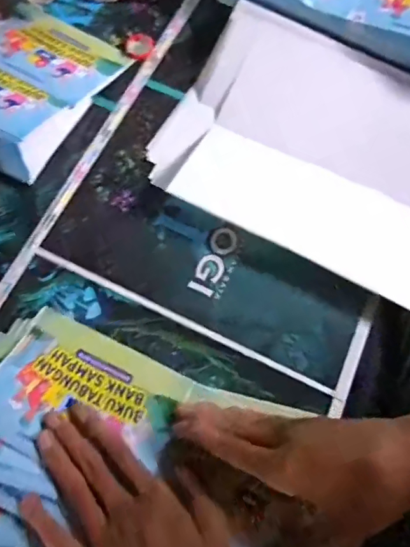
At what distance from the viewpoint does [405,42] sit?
438mm

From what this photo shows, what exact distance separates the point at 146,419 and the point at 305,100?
359mm

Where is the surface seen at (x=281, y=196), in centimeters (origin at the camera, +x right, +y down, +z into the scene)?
(8.2, -8.5, 48.3)

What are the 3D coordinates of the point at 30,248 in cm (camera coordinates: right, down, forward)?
(-16.8, -2.8, 45.2)

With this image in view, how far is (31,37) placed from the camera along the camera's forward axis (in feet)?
1.62

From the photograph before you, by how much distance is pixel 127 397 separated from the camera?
41.2 cm

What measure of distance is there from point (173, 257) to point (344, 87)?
0.848 ft

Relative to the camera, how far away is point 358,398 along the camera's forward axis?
0.43 metres

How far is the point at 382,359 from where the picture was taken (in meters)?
0.43

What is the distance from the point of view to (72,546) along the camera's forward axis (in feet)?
1.16

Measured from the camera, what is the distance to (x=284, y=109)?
0.49m

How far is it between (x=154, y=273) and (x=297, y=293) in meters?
0.14

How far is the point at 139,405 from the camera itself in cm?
40.9

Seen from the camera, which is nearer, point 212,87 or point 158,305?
point 158,305

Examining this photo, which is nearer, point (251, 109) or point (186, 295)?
point (186, 295)

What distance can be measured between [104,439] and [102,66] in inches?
14.77

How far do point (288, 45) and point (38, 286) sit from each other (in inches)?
13.89

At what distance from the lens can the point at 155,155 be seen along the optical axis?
47.4 centimetres

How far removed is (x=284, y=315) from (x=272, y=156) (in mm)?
167

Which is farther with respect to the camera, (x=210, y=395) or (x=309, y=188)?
(x=309, y=188)

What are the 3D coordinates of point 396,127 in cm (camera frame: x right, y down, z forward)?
(20.6, -15.9, 46.9)
